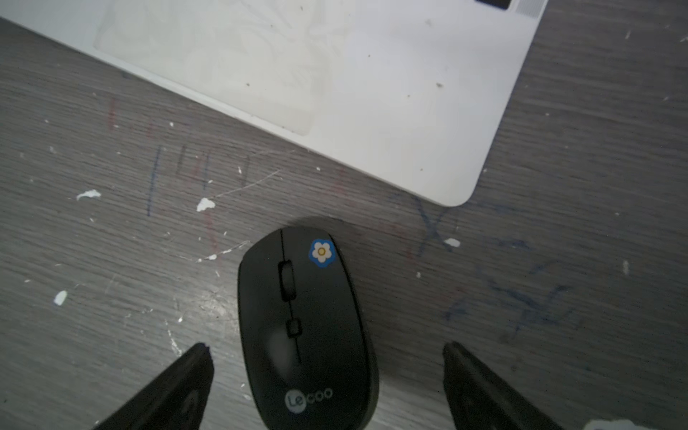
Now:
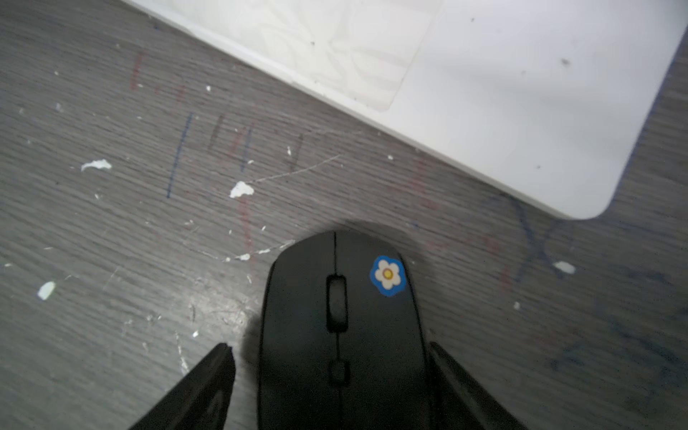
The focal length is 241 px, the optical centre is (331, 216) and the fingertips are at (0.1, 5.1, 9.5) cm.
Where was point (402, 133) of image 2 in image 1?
[320, 152]
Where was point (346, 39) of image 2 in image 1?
[273, 81]
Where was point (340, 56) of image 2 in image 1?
[269, 94]
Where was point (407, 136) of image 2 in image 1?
[325, 154]
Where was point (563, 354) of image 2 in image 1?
[453, 307]
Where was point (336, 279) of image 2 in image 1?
[285, 264]
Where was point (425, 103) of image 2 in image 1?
[337, 126]
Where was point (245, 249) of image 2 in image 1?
[212, 251]
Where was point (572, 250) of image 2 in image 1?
[457, 229]
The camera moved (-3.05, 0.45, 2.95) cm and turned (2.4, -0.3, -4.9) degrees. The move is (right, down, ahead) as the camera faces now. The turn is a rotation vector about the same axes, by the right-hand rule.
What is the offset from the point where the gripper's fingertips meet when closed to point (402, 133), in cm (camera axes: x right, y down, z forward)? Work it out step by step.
Match in image 1: (320, 152)
Lens distortion: small
With the camera's turn undone = (320, 152) rotated by (-2.4, 0.3, 4.9) degrees = (326, 162)
Shift in x = 326 - 402 = -76 px
Pixels from centre = 326 - 331 = -5 px
Depth = (focal length * move right - pixels from centre * move ahead) / shift = (241 * (-3.05) - (-5) * 2.95) / (-76) = (-735.05 - (-14.75)) / (-76) = -720.3 / (-76) = 9.5 cm
Right of the camera ~ 2.8 cm
Down from the camera ~ -3.1 cm
Offset = (right, down, depth) - fingertips = (2.8, -3.1, 9.5) - (0.1, 5.1, 9.5) = (2.7, -8.2, 0.0) cm
Is that point where the fingertips would close? no
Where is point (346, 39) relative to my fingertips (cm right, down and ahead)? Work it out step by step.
Match in image 1: (273, 81)
Lens distortion: small
With the camera's turn undone = (273, 81) rotated by (-2.4, 0.3, 4.9) degrees = (287, 90)
Shift in x = 287 - 346 = -59 px
Pixels from centre = 287 - 331 = -44 px
Depth = (focal length * move right - pixels from centre * move ahead) / shift = (241 * (-3.05) - (-44) * 2.95) / (-59) = (-735.05 - (-129.8)) / (-59) = -605.25 / (-59) = 10.3 cm
Right of the camera ~ 0.7 cm
Down from the camera ~ -7.1 cm
Offset = (right, down, depth) - fingertips = (0.7, -7.1, 10.3) - (0.1, 5.1, 9.5) = (0.6, -12.2, 0.8) cm
Is that point where the fingertips would close? no
